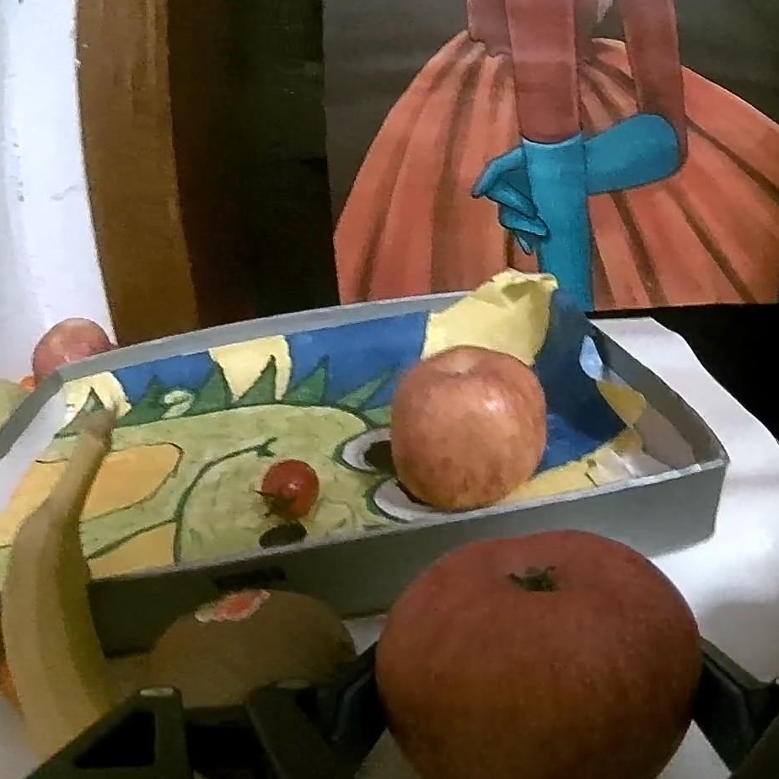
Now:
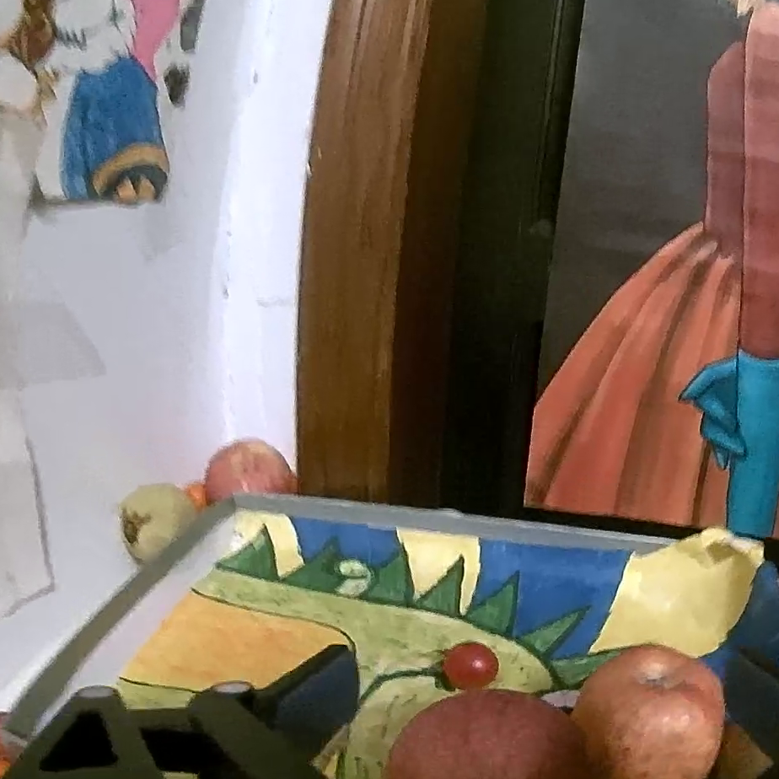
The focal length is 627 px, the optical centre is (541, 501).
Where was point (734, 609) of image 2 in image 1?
[537, 335]
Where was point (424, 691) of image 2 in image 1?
[247, 462]
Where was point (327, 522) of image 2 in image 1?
[145, 363]
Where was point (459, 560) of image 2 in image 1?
[270, 360]
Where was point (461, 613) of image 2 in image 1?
[277, 399]
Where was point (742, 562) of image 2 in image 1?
[537, 294]
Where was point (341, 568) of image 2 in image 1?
[165, 400]
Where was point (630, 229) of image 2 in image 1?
[396, 51]
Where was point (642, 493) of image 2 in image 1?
hidden
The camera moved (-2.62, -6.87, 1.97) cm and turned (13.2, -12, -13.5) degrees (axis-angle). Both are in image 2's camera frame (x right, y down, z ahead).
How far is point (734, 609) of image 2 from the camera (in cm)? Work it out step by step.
Match in image 1: (537, 335)
Lens distortion: too large to triangulate
Depth by eye ~ 36.6 cm
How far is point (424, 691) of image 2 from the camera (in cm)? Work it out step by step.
Match in image 1: (247, 462)
Lens distortion: too large to triangulate
Depth by eye ~ 29.2 cm
